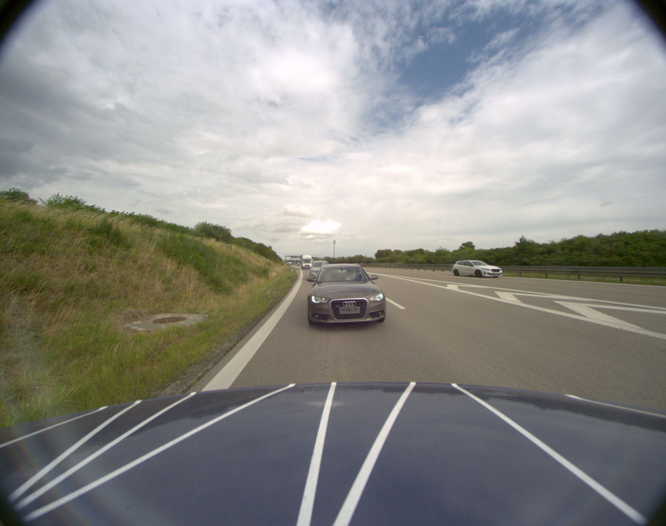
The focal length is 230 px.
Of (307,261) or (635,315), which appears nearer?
(635,315)

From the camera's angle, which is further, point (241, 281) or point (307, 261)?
point (307, 261)

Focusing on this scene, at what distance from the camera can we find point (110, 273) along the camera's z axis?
27.7ft

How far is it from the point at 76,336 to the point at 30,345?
62 centimetres

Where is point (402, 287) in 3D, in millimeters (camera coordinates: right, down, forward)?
(4031, 1311, 13861)

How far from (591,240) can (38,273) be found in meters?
51.6

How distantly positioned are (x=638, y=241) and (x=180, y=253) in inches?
1845

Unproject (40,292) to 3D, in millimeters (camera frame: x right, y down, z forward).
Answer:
(-7234, 665, 5758)

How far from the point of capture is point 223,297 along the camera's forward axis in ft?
42.0

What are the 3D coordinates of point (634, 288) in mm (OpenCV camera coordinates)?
(15302, 1139, 11925)

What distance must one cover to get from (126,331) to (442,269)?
24.2 metres

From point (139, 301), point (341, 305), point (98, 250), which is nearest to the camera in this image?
point (341, 305)

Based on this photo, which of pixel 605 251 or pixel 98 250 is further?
pixel 605 251

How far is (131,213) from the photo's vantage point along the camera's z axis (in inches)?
956

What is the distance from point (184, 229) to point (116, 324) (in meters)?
33.4

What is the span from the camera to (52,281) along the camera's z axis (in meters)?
6.48

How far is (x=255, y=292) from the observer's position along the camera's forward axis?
1393cm

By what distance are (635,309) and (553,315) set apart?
2.85m

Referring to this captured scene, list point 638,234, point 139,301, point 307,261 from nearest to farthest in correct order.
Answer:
point 139,301 → point 638,234 → point 307,261

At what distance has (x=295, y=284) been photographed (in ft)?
56.7

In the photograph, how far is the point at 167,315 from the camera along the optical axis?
7582mm

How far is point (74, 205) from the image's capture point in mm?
22245

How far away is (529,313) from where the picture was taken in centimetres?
685
